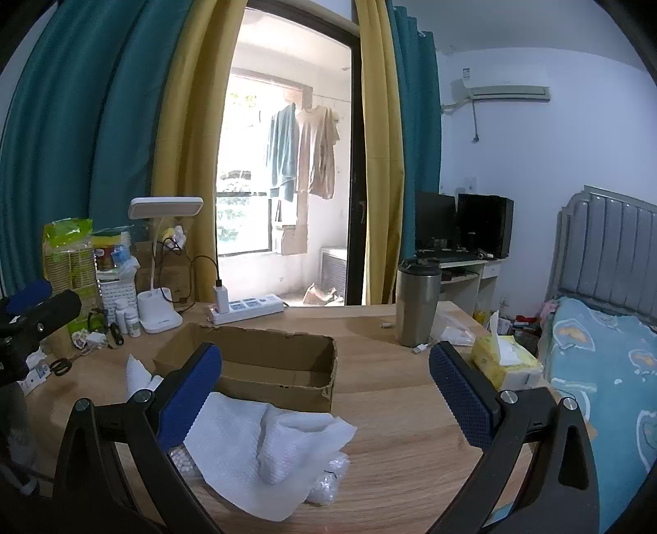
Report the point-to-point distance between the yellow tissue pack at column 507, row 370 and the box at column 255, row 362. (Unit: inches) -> 16.0 in
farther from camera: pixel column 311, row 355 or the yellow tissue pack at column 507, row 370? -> Pixel column 311, row 355
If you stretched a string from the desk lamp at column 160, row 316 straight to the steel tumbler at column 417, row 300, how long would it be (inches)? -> 22.6 in
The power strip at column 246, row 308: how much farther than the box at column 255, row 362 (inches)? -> 7.5 in
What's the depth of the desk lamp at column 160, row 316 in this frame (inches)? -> 20.1 in
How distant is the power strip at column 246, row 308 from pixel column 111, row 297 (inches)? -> 13.8 in
